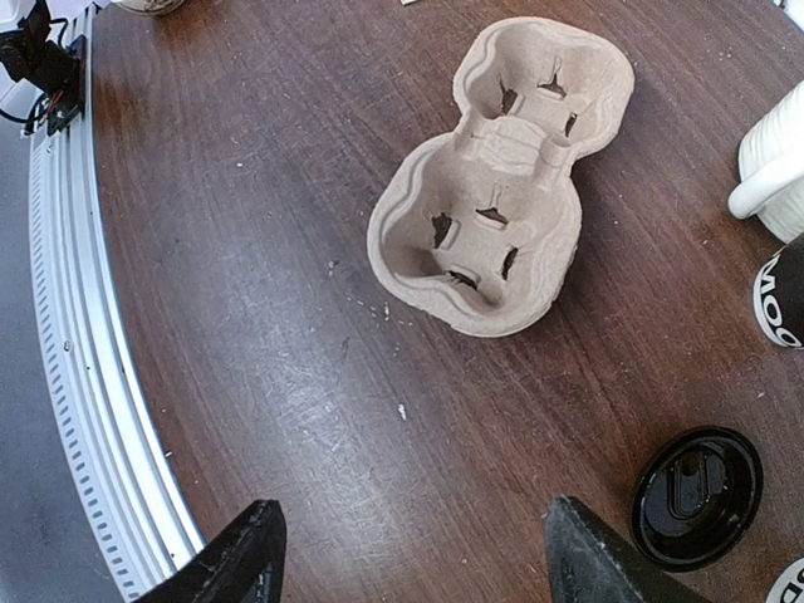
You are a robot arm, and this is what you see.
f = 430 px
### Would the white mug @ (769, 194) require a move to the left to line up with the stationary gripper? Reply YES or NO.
YES

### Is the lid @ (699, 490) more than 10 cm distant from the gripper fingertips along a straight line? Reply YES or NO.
YES

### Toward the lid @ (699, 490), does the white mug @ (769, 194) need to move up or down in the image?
Down

